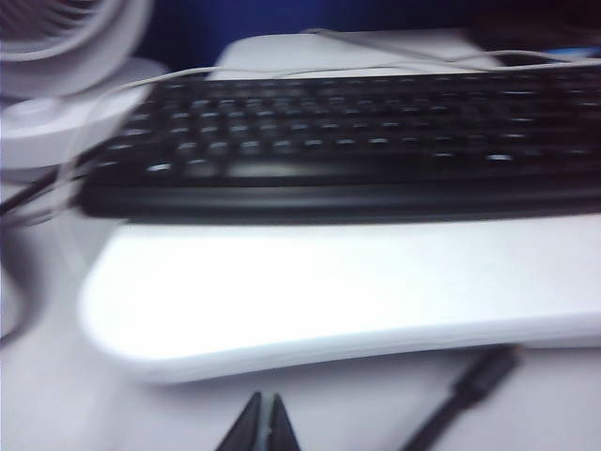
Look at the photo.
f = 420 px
### Next: the point at [475, 280] or the point at [315, 233], which is closer to the camera?
The point at [475, 280]

### distance from camera to the point at [452, 424]?
0.186 m

### what depth is the point at [181, 150] at
0.240 m

